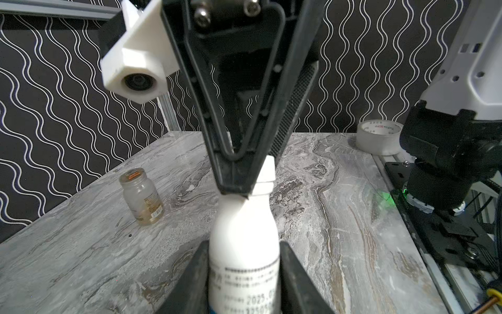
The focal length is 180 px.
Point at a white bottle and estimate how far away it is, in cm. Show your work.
Location: (243, 217)
Edge pixels: (210, 235), (278, 235)
Apparent size = 278 - 210 = 68 px
True size ≈ 3.1 cm
Distance = focal length × true size / apparent size = 180 × 3.1 / 68 = 8.2 cm
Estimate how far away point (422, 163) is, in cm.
26.6
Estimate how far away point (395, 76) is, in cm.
45.9
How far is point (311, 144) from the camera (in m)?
0.495
